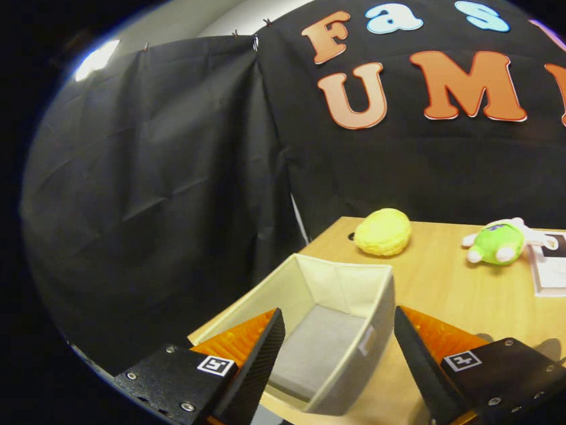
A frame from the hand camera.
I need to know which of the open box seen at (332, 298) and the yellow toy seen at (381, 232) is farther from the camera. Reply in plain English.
Probably the yellow toy.
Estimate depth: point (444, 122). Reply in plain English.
Roughly 0.520 metres.
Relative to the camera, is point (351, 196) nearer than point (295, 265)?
nope
